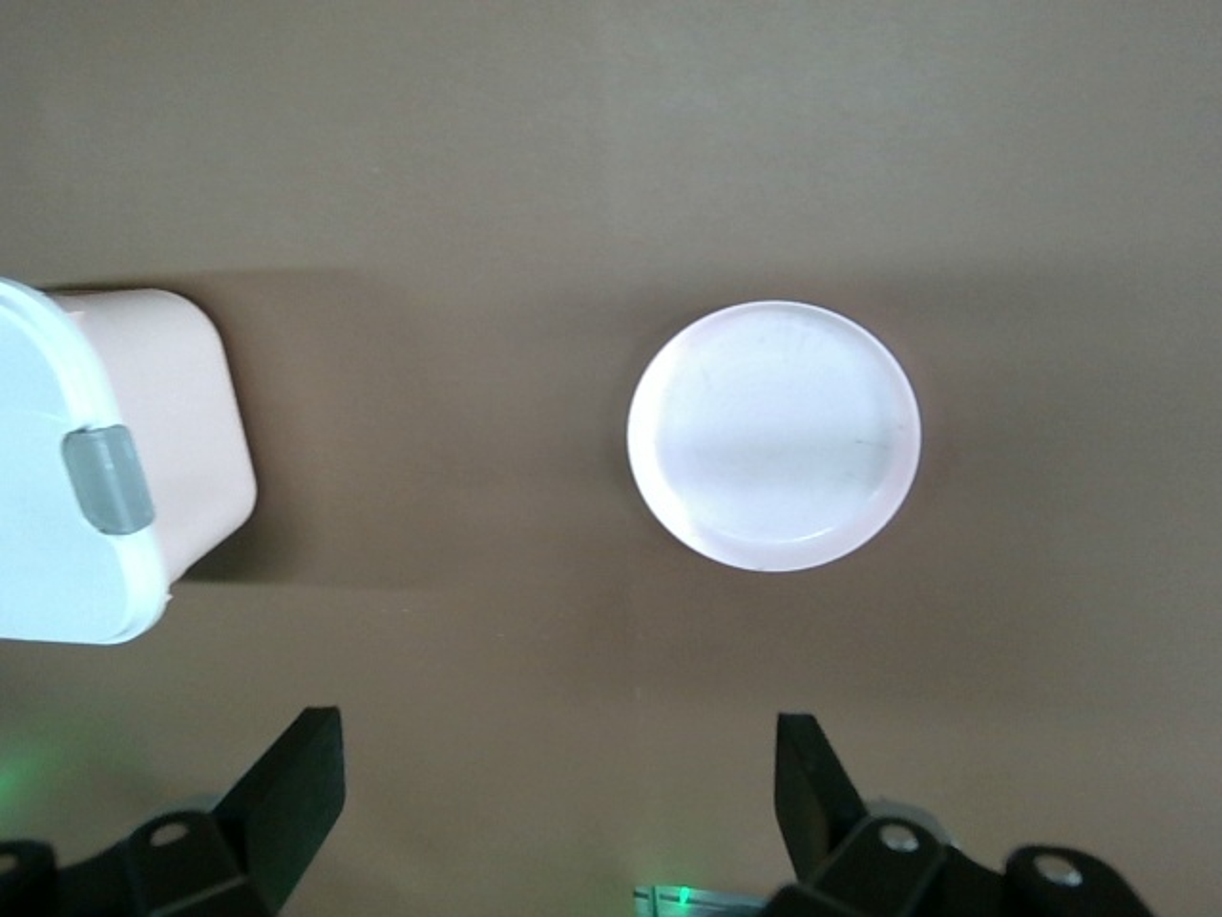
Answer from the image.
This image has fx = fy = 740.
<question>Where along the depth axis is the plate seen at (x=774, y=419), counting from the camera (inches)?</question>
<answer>It's about 19.2 inches away.</answer>
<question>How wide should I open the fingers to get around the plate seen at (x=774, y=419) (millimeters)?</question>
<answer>Maybe 187 millimeters.</answer>
